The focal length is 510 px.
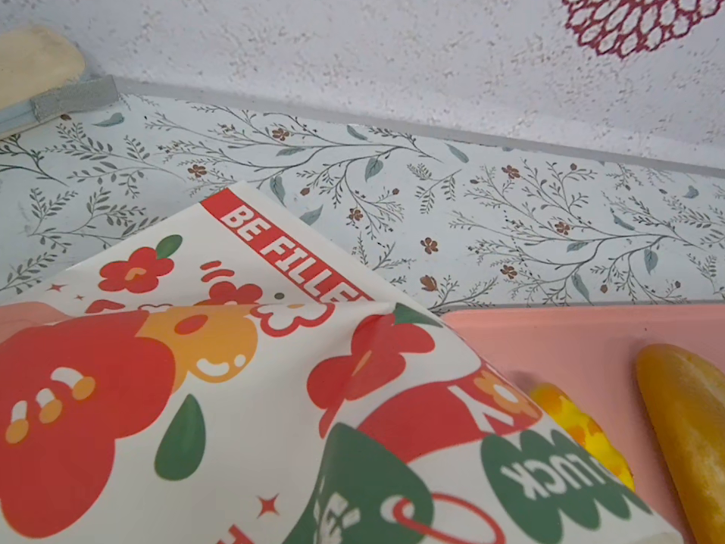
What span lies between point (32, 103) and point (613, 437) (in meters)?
0.519

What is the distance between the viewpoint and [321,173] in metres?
0.482

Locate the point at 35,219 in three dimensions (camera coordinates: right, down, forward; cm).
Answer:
(-25.3, -3.7, 37.9)

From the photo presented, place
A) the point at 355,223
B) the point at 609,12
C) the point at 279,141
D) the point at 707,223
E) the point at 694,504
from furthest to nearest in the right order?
the point at 707,223 > the point at 609,12 > the point at 279,141 > the point at 355,223 > the point at 694,504

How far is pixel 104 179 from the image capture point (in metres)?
0.417

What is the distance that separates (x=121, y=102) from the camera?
0.472m

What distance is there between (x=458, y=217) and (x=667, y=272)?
213 mm

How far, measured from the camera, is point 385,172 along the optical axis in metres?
0.505

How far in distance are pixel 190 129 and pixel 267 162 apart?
0.077 meters

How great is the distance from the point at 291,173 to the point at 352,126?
0.094m

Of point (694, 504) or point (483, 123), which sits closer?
point (694, 504)

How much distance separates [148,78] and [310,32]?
16.7cm

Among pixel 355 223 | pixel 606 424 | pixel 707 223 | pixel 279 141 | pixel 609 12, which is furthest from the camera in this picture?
pixel 707 223

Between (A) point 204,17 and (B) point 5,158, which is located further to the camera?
(A) point 204,17

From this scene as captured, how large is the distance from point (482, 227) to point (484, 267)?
0.145 ft

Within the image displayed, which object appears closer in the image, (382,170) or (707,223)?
(382,170)

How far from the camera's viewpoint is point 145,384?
0.462 feet

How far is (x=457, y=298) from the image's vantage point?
0.439 meters

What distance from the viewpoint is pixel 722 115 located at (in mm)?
637

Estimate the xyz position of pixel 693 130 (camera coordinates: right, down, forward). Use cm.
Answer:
(37.9, -14.8, 64.7)

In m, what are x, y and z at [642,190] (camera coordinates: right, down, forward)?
(0.297, -0.078, 0.588)

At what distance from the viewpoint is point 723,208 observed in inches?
23.79

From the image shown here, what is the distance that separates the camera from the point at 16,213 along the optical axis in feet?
1.240
